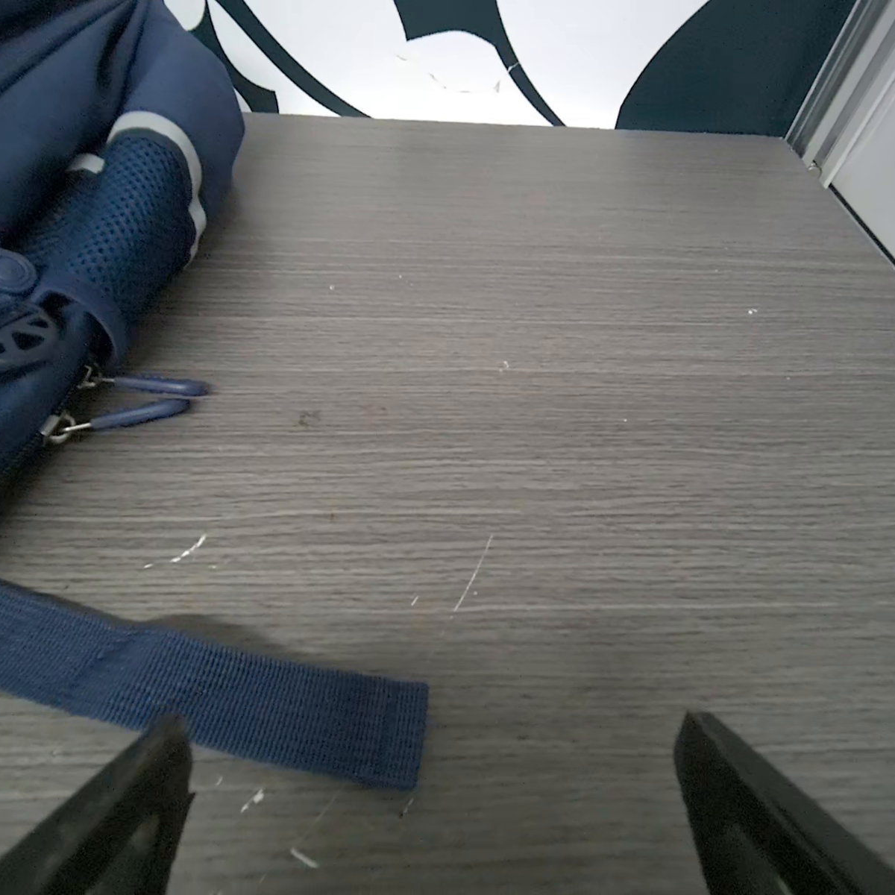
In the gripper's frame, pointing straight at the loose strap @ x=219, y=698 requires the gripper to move down.
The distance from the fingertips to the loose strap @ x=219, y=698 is 76 millimetres.
